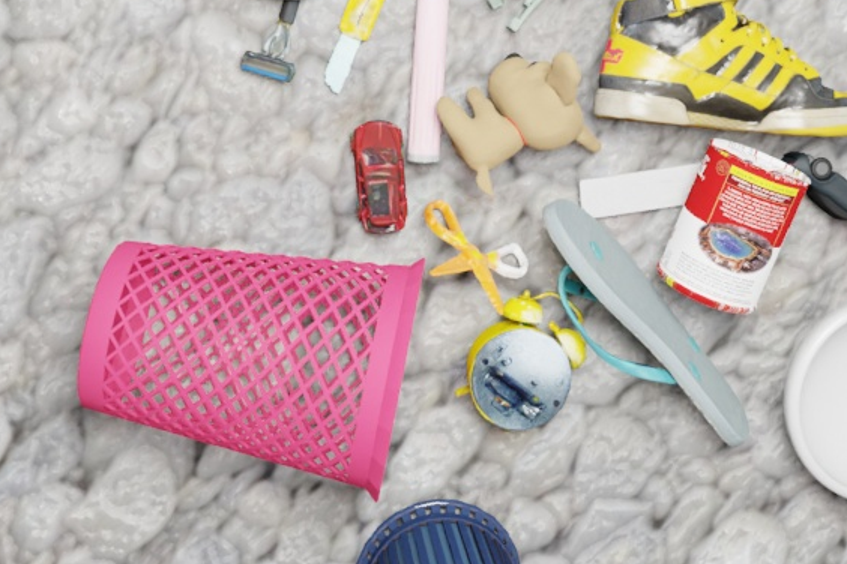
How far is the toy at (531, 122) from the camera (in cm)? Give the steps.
Edge pixels: (443, 129), (580, 74)
Real size parallel to the image plane ≈ 11.6 cm
Apparent size = √((580 - 443)² + (129 - 74)²) = 148 px
Focal length ≈ 1380 px
Distance = focal length · real size / apparent size = 1380 · 11.6 / 148 = 108.2 cm
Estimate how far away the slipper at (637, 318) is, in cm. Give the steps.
Edge pixels: (548, 204), (748, 438)
Real size parallel to the image plane ≈ 25.2 cm
Apparent size = √((748 - 548)² + (438 - 204)²) = 308 px
Distance = focal length · real size / apparent size = 1380 · 25.2 / 308 = 112.9 cm
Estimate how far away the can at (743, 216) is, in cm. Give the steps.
Edge pixels: (764, 153), (699, 302)
Real size parallel to the image plane ≈ 13.1 cm
Apparent size = √((764 - 699)² + (302 - 153)²) = 163 px
Distance = focal length · real size / apparent size = 1380 · 13.1 / 163 = 110.9 cm
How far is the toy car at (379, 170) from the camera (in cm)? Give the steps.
Edge pixels: (375, 120), (384, 233)
Real size parallel to the image plane ≈ 9.1 cm
Apparent size = √((384 - 375)² + (233 - 120)²) = 113 px
Distance = focal length · real size / apparent size = 1380 · 9.1 / 113 = 111.1 cm
